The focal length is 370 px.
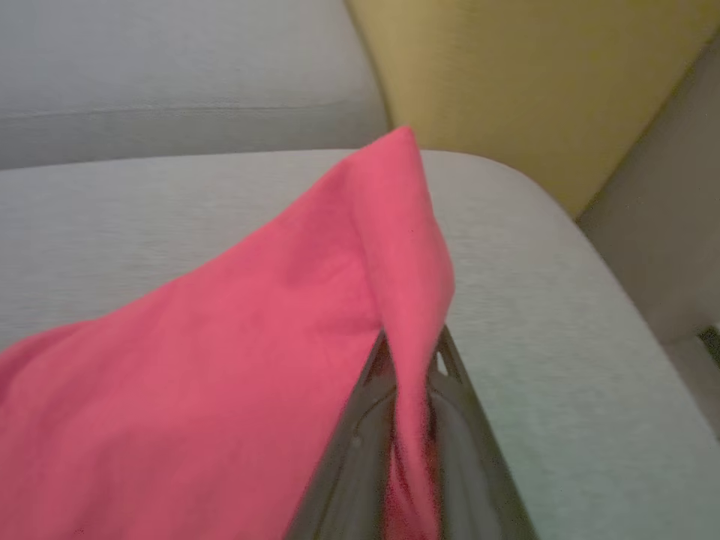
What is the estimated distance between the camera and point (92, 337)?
0.575 feet

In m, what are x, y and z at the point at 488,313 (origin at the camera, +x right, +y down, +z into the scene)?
(0.073, 0.025, 0.203)

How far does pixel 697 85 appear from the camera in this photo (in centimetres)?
37.6

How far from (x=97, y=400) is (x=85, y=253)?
0.09 meters

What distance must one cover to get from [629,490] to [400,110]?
410 millimetres

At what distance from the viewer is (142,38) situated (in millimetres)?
408

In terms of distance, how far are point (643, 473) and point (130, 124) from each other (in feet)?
1.54

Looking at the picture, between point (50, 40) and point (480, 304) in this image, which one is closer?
point (480, 304)

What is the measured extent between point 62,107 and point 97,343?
11.80 inches

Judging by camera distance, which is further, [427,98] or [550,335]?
[427,98]

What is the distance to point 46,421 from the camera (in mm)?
153

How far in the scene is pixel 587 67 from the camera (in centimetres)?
34.3

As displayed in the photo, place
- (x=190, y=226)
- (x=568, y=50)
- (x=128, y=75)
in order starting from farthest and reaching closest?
1. (x=128, y=75)
2. (x=568, y=50)
3. (x=190, y=226)

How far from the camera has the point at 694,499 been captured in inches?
5.63

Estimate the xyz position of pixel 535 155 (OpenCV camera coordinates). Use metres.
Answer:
(0.205, -0.134, 0.419)

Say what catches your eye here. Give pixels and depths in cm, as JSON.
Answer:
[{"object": "yellow backrest", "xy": [528, 74], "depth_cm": 34.9}]

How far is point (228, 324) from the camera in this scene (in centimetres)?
17.3

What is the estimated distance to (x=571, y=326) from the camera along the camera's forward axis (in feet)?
0.66
